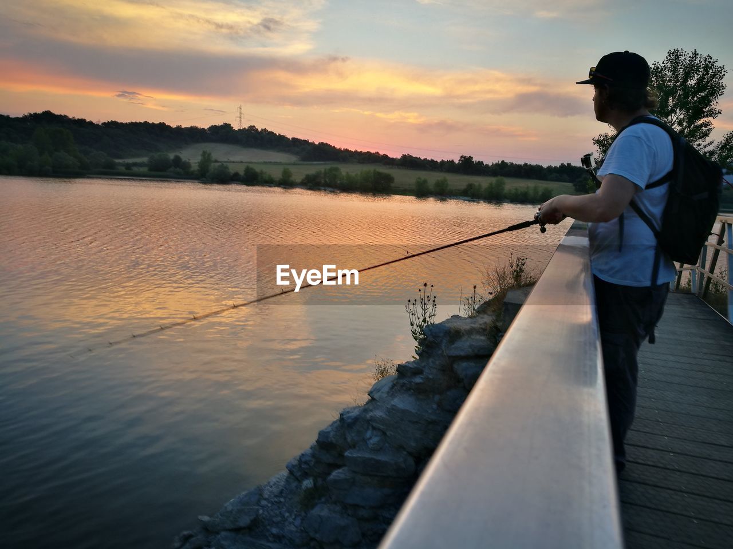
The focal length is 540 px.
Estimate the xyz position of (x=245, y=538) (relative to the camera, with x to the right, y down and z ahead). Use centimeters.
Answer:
(-149, 326, 670)

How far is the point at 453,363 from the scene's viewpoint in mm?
5406

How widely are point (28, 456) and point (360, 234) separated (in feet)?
107

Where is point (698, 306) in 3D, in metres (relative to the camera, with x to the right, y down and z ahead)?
(4.99, 0.49, 8.18)

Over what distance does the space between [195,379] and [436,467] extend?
16.6 meters

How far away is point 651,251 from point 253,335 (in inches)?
745

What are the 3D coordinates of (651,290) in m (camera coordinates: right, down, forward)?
(1.32, 0.08, 2.53)

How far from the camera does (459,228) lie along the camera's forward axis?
152ft

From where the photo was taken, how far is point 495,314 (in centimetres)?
634

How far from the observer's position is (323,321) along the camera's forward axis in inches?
877

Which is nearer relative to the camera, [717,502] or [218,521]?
[717,502]

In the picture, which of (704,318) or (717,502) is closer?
(717,502)

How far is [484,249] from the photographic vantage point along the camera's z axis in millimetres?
38219

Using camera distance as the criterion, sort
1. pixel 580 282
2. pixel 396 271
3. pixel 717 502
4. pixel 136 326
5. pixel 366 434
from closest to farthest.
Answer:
pixel 580 282, pixel 717 502, pixel 366 434, pixel 136 326, pixel 396 271

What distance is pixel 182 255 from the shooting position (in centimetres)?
3338

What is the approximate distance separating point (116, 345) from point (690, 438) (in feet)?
61.1

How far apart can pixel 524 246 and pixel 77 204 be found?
144 feet

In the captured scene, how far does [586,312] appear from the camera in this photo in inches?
65.1

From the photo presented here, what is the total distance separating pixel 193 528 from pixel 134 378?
27.1 ft

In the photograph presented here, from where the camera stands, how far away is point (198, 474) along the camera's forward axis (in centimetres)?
1085

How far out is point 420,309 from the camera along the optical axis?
22.7 meters

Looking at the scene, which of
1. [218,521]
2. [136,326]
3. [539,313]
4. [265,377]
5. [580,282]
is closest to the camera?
[539,313]
